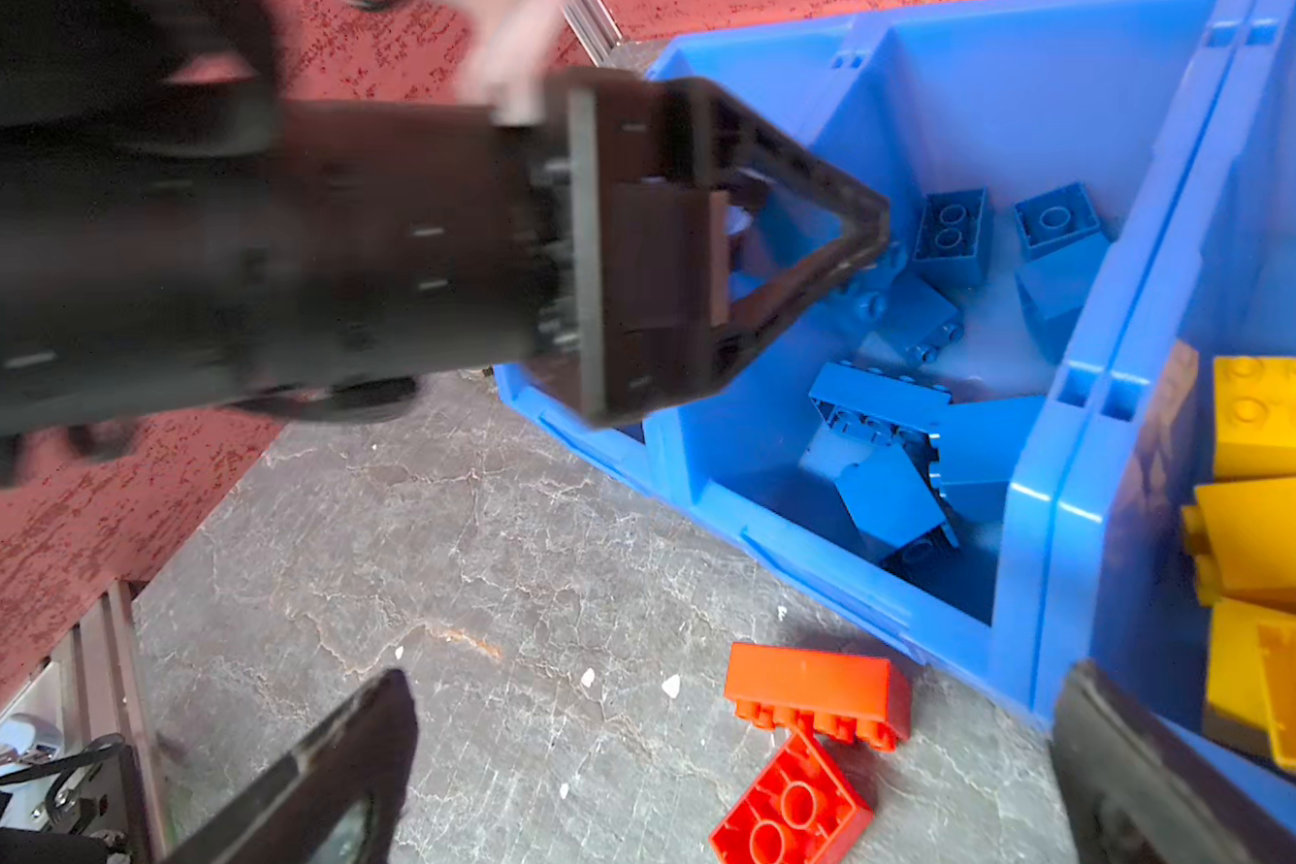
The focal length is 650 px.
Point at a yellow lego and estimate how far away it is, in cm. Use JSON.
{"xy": [1275, 396], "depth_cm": 21.2}
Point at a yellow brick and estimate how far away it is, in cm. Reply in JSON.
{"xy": [1281, 545], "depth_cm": 19.5}
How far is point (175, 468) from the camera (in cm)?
61.3
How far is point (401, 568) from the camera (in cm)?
42.8
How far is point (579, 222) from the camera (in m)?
0.12
